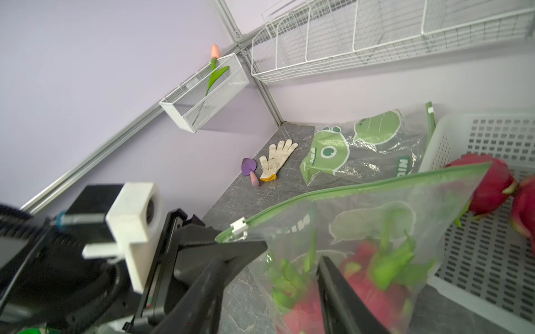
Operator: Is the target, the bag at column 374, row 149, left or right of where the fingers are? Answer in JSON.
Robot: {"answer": "right"}
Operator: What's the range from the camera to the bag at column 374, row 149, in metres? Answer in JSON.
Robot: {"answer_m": 0.449}
